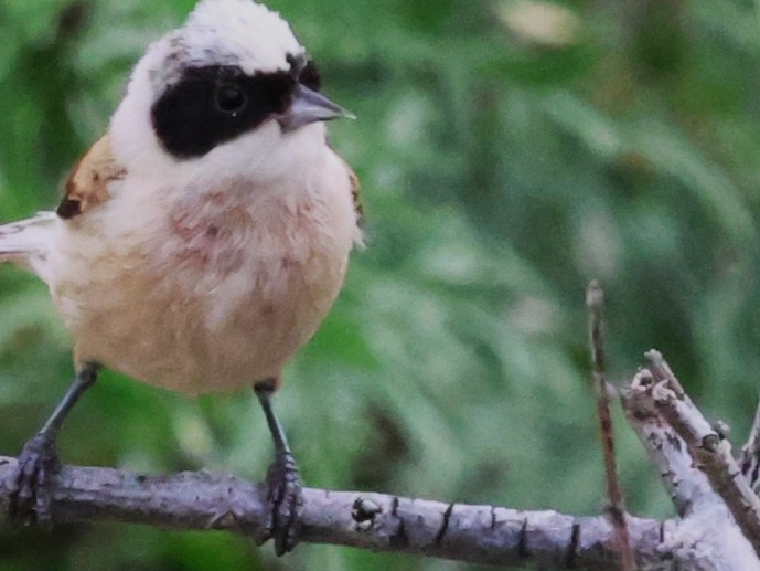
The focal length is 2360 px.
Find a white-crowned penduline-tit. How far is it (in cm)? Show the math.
Pixel: (190, 233)
Edge pixels: (47, 519), (269, 11)
Apparent size = sqrt((269 - 47)**2 + (519 - 11)**2) = 554 px
Physical size ~ 8.1 cm
Distance = focal length * physical size / apparent size = 2360 * 8.1 / 554 = 34.5 cm
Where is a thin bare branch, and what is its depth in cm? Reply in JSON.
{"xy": [150, 499], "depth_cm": 31.2}
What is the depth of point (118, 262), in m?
0.346
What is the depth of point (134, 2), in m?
0.460
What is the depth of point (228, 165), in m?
0.348
